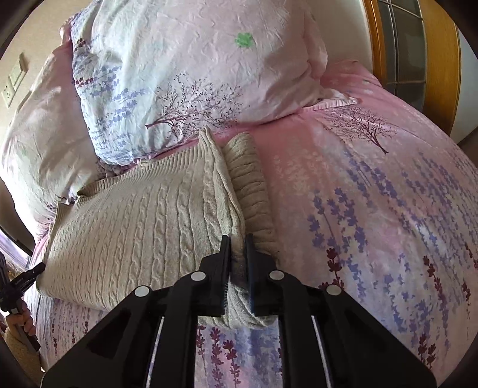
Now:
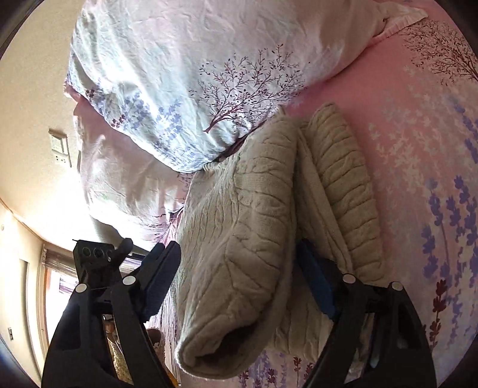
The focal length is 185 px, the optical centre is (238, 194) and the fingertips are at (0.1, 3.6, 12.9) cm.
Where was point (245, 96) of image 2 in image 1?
[192, 111]
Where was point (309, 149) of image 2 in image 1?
[223, 157]
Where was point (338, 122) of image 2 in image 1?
[250, 144]
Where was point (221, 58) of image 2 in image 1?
[195, 75]
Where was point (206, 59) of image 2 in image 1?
[186, 71]
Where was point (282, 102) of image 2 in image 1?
[215, 128]
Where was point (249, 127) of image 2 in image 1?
[179, 139]
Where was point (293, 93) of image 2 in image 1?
[226, 124]
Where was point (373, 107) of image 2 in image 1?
[281, 146]
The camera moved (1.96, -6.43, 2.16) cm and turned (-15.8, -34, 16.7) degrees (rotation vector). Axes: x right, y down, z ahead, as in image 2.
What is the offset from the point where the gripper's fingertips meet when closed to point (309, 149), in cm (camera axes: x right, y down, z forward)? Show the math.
Same point in image 1: (223, 157)
Lens distortion: small
Without the rotation = (223, 157) rotated by (15.8, 34, -16.7) degrees = (323, 78)
Parallax in y = 78 - 149 = -71 px
Pixels from centre = 78 - 194 = -116 px
Depth = (focal length * move down - pixels from centre * move ahead) / parallax = (185 * (-6.43) - (-116) * 2.16) / (-71) = (-1189.55 - (-250.56)) / (-71) = -938.99 / (-71) = 13.2 cm
Right of the camera ≈ 5.4 cm
Down from the camera ≈ -3.4 cm
Offset = (right, down, depth) - fingertips = (5.4, -3.4, 13.2) - (0.1, 3.6, 12.9) = (5.3, -7.0, 0.3) cm
Between the fingers? no
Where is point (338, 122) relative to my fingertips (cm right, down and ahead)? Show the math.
Same point in image 1: (250, 144)
Lens distortion: too large to triangulate
Estimated depth ≈ 11.6 cm
Right of the camera ≈ 7.4 cm
Down from the camera ≈ -5.4 cm
Offset = (right, down, depth) - fingertips = (7.4, -5.4, 11.6) - (0.1, 3.6, 12.9) = (7.3, -9.0, -1.3) cm
Between the fingers? no
